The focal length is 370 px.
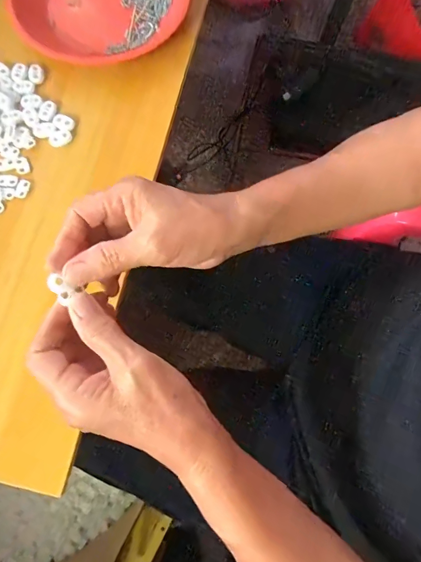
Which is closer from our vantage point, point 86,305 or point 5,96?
point 86,305

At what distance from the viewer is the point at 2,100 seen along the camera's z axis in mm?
365

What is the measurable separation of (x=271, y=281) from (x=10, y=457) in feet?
0.86

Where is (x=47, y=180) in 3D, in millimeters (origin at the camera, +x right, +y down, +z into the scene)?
(-166, -102, 363)

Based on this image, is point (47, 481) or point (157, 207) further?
point (47, 481)

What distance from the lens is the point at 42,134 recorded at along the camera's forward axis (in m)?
0.36

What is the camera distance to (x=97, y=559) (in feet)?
2.15

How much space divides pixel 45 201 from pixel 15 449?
225 millimetres

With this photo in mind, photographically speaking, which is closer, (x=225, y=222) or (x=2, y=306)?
(x=225, y=222)

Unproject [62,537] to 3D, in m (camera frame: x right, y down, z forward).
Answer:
(-0.276, 0.477, 0.714)

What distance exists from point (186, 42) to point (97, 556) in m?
0.80

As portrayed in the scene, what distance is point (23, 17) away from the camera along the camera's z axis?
14.91 inches

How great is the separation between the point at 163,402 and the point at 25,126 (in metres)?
0.32

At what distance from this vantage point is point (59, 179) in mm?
367

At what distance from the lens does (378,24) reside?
0.56 m

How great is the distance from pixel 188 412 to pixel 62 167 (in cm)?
27.8

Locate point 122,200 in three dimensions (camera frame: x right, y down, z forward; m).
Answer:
(-0.060, -0.055, 0.246)

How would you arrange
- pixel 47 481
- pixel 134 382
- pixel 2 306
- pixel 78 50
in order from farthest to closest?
pixel 78 50
pixel 2 306
pixel 47 481
pixel 134 382

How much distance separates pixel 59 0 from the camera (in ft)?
1.33

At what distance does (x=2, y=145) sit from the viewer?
0.36 m

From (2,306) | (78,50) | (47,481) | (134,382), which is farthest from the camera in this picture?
(78,50)

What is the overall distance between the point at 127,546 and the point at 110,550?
0.05 meters

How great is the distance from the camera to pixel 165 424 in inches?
8.95
